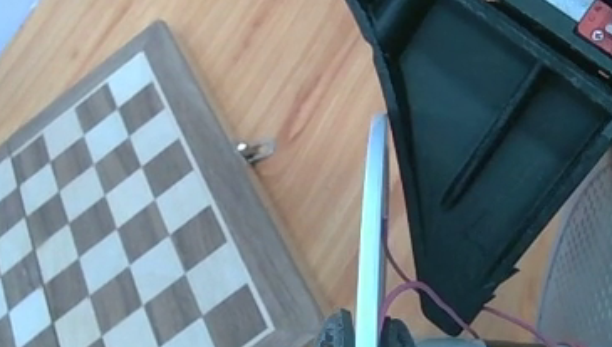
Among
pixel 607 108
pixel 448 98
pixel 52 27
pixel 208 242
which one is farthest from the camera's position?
pixel 52 27

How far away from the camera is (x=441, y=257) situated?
0.625ft

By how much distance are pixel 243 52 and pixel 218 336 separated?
0.705 ft

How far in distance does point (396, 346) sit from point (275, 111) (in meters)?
0.355

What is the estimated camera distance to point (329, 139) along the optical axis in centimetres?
43.2

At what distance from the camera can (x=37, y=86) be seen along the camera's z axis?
61.4cm

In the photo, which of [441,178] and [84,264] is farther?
[84,264]

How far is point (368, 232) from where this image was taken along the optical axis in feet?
0.410

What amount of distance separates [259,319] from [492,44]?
22.4cm

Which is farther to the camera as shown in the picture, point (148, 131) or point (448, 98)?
point (148, 131)

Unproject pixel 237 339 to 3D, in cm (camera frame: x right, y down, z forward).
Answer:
(-3.4, 8.4, 36.2)

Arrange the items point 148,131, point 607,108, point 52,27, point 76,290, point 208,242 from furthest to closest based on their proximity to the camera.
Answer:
point 52,27 > point 148,131 > point 76,290 > point 208,242 > point 607,108

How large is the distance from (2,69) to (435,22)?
0.553 metres

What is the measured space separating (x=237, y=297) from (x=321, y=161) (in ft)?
0.322

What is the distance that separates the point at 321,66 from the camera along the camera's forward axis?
46.6 centimetres

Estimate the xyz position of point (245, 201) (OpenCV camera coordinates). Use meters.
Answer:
(-0.032, 0.016, 0.406)

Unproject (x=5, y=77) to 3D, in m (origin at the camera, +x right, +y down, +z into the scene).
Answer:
(-0.250, -0.078, 0.643)

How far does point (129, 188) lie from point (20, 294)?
0.094 m

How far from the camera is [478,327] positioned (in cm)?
32.9

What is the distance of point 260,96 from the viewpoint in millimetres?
479

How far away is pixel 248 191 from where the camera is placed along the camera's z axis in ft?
1.342

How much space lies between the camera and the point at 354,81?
0.446 m

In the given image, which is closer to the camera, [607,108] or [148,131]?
[607,108]
